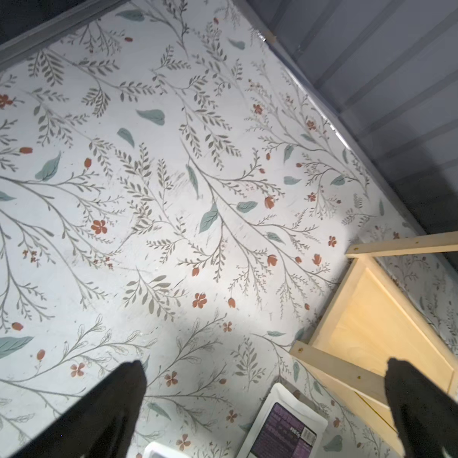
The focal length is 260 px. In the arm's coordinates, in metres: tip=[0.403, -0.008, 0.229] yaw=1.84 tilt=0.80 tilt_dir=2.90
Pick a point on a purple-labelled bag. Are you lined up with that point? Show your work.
Purple-labelled bag: pixel (286, 428)
Where the gripper would land if it went straight down: (173, 316)
Offset right in the picture ≈ 0.135 m
Offset up in the picture ≈ -0.126 m
Picture right, in the arm's axes = (cos(yaw), sin(yaw)) = (cos(1.84), sin(1.84)) = (-0.266, 0.964)
Picture up, in the arm's axes = (-sin(yaw), cos(yaw)) = (-0.964, -0.266)
Move = offset right × picture right + offset up × picture up = 0.135 × (-0.266, 0.964) + (-0.126) × (-0.964, -0.266) = (0.086, 0.164) m
Target = tip + move = (0.403, -0.008) + (0.086, 0.164) = (0.489, 0.156) m
Length of the move = √(0.086² + 0.164²) = 0.185 m
Lined up (within 0.02 m)? 0.185 ≥ 0.02, so no
